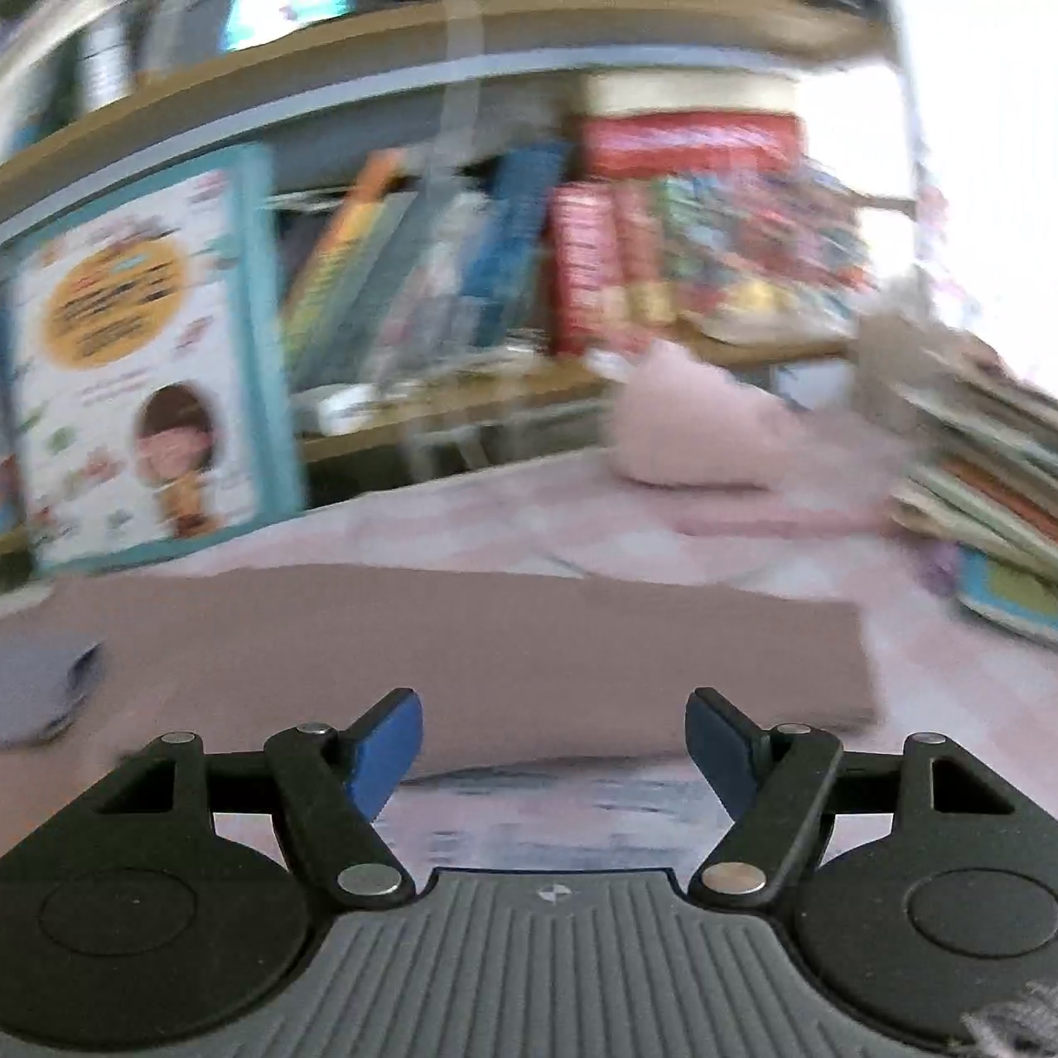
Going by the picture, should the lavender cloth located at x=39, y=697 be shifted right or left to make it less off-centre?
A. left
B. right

B.

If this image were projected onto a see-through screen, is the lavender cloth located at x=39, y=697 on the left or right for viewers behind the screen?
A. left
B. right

B.

